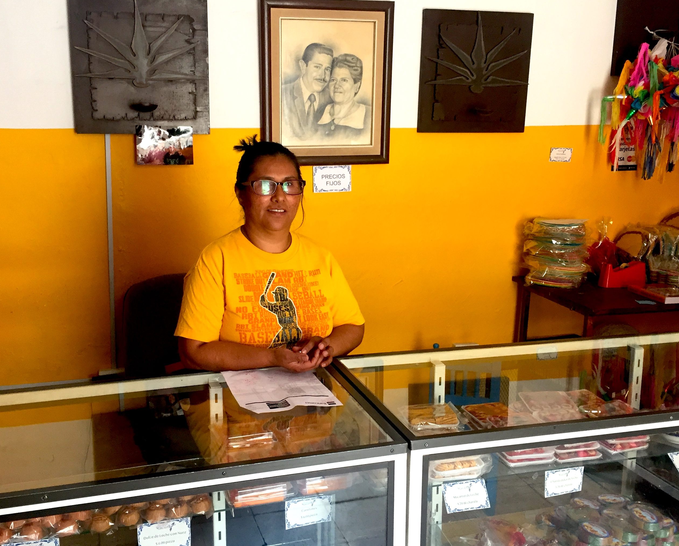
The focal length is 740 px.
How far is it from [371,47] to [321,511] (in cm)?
235

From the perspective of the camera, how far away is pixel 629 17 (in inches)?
145

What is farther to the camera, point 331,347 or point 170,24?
point 170,24

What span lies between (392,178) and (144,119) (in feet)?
3.81

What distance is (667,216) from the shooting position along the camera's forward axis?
13.1ft

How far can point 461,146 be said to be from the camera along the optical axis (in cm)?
358

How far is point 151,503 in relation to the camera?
1368 mm

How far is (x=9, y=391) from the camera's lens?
1.60 metres

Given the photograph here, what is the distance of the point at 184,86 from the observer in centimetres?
311

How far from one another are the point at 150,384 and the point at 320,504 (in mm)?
481

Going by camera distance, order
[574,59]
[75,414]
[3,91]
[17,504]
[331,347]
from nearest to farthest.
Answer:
[17,504] → [75,414] → [331,347] → [3,91] → [574,59]

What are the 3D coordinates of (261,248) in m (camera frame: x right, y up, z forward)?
(-0.23, 0.07, 2.19)

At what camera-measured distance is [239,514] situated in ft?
5.10

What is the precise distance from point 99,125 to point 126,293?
698mm

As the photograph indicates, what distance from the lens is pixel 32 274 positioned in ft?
10.2

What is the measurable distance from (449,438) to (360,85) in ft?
7.44

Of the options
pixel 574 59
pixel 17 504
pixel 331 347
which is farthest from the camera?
pixel 574 59

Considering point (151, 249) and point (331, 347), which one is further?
point (151, 249)

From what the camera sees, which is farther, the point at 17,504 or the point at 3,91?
the point at 3,91

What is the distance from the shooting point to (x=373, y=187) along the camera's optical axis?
349 cm

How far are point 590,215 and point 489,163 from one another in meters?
0.67

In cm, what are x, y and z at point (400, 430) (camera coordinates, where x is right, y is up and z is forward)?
(12, -31, 145)

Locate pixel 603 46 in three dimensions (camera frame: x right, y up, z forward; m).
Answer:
(1.32, 1.14, 3.70)
